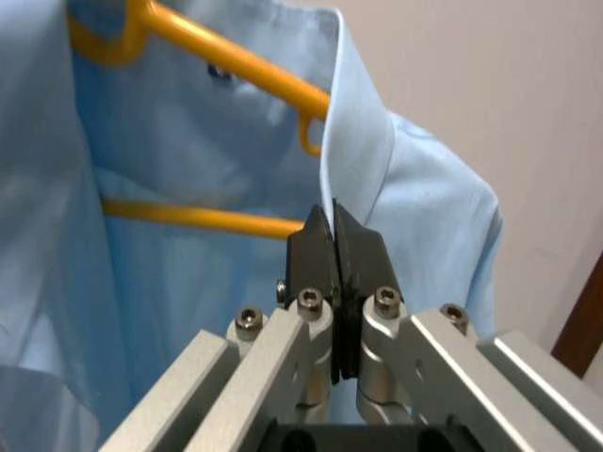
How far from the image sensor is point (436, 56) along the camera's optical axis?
539mm

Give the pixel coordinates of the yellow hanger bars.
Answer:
(203, 217)

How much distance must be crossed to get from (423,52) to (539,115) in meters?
0.211

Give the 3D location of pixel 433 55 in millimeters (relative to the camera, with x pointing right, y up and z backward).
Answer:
(240, 231, -540)

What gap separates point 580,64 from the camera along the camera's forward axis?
0.493 metres

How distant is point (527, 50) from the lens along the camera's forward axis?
506 mm

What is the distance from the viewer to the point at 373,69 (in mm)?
567

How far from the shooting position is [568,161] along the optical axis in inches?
20.26

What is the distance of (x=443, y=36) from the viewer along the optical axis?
0.532 m

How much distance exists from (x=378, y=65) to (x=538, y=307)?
0.456m

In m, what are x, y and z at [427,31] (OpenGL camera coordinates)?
(0.228, 0.261, -0.537)

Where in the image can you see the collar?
[327,198]

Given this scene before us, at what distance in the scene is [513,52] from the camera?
512 mm

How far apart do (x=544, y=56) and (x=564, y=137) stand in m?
0.109

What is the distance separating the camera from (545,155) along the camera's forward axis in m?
0.521

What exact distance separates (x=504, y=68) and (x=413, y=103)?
0.152 metres
